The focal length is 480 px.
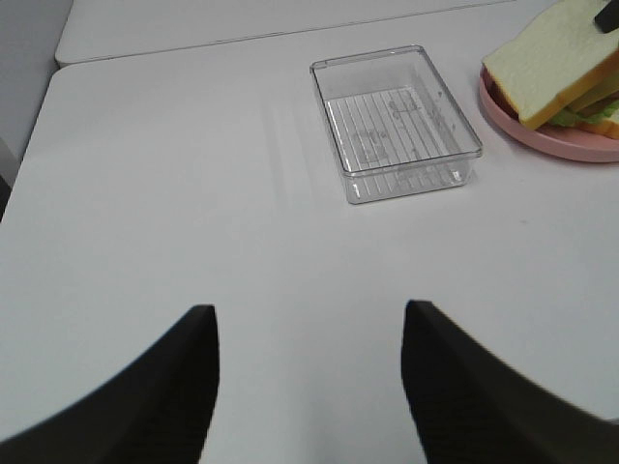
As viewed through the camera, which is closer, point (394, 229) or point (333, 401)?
point (333, 401)

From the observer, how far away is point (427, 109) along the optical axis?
0.553 meters

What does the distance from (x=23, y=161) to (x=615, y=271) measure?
60.8 cm

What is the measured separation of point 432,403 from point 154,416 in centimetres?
5.5

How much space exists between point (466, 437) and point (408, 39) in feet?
2.146

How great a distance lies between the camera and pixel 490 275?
1.344 ft

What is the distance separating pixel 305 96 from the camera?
595 millimetres

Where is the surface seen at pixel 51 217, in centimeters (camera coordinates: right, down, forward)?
(-26.0, 0.6, 48.9)

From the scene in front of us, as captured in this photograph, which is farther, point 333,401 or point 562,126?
point 562,126

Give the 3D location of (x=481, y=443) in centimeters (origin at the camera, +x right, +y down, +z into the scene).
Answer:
(2.6, 3.6, 7.4)

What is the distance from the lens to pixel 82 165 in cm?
53.6

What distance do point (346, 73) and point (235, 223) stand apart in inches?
9.18

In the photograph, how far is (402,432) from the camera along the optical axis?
33.2cm

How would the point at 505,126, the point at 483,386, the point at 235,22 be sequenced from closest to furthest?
1. the point at 483,386
2. the point at 505,126
3. the point at 235,22

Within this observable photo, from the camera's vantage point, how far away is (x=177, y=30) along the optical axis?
719 mm

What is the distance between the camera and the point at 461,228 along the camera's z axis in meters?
0.445

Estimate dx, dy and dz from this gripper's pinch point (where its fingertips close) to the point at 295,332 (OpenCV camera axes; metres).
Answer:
(-0.010, 0.066, 0.266)

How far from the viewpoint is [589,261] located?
0.412 m

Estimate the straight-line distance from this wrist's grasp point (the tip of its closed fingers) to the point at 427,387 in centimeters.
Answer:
3.3

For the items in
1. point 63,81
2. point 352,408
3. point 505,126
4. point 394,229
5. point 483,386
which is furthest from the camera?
point 63,81

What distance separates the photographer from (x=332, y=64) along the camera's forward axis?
555mm

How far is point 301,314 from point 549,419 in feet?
1.098

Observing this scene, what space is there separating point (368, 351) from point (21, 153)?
46.9 cm

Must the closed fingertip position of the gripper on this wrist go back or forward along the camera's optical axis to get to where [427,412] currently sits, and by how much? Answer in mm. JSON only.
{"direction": "back", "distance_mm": 19}

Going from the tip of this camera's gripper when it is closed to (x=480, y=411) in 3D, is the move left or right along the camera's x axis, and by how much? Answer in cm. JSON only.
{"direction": "right", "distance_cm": 2.7}

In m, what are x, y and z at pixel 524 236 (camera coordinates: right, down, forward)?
(0.196, 0.023, 0.435)

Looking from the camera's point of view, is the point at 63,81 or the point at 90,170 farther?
the point at 63,81
